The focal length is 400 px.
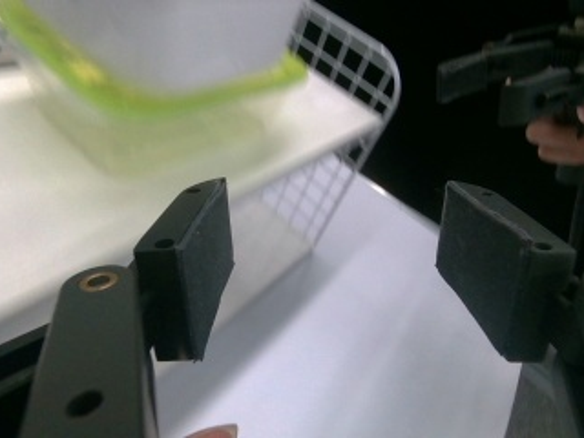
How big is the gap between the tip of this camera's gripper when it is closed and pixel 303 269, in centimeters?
38.5

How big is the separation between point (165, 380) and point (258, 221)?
0.701ft

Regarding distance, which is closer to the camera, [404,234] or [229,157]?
[229,157]

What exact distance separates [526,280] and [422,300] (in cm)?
46.9

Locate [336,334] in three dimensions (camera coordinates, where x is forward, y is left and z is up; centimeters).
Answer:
(43.5, -5.0, -12.8)

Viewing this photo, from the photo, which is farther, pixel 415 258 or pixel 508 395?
pixel 415 258

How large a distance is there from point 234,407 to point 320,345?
0.112 meters

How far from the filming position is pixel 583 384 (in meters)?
0.065

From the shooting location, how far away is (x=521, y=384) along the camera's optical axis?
473 mm

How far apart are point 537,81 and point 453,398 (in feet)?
1.164

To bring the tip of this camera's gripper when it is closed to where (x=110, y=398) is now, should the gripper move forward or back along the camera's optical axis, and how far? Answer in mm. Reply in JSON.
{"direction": "back", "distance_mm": 58}

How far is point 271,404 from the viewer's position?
0.360 meters

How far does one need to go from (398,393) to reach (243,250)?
0.227 meters

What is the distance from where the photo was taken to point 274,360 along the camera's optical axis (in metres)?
0.391

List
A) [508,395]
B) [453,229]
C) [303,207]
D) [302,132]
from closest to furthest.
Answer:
1. [453,229]
2. [302,132]
3. [508,395]
4. [303,207]

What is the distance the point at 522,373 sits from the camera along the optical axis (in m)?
0.487

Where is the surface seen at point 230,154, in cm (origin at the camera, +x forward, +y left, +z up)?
(27.4, 4.2, 4.4)

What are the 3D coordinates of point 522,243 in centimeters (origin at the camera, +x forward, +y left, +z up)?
(7.6, -4.6, -0.5)

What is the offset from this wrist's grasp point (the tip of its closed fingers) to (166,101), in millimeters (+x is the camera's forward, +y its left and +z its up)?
(124, 82, 63)

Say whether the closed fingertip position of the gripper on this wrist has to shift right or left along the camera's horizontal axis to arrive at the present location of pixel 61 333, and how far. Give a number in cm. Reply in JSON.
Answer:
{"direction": "left", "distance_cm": 4.4}

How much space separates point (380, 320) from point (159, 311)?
0.425 m

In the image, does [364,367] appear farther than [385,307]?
No

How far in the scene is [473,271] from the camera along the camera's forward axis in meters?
0.094

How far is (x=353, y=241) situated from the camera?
0.551m

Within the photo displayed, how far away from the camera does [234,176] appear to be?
257 millimetres

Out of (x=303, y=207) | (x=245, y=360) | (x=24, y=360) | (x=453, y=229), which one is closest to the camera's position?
(x=24, y=360)

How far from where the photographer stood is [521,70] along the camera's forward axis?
267 millimetres
